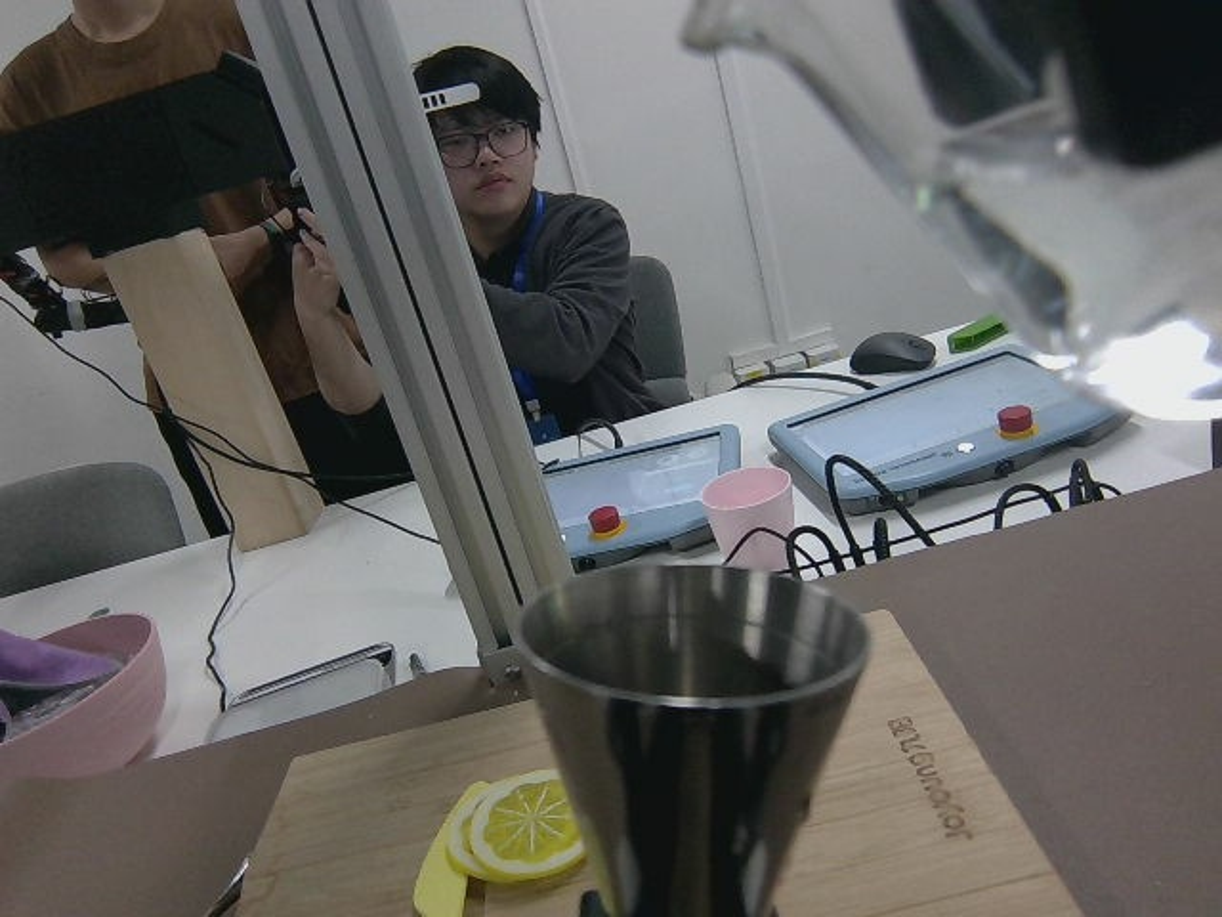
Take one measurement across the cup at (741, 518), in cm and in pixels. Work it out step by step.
True size ≈ 6.7 cm
Edge pixels: (709, 518), (793, 518)
Apparent size = 793 - 709 = 84 px
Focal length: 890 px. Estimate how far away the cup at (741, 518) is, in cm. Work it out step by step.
Depth = focal length · true size / apparent size = 890 · 6.7 / 84 = 71.0 cm
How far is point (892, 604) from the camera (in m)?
0.489
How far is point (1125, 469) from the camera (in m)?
0.748
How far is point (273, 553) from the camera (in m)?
1.128
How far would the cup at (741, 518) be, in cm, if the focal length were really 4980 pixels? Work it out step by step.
Depth = focal length · true size / apparent size = 4980 · 6.7 / 84 = 397.2 cm
